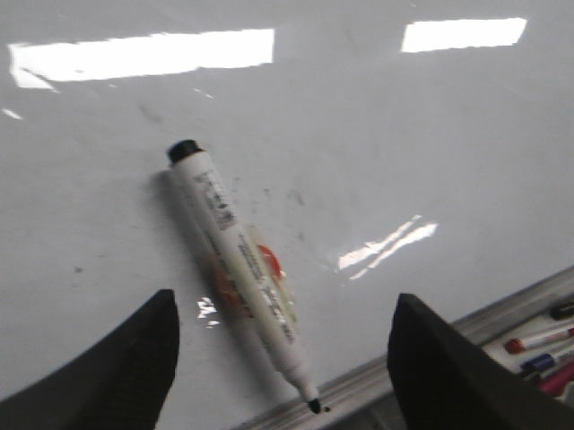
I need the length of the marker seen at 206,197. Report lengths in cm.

12.8

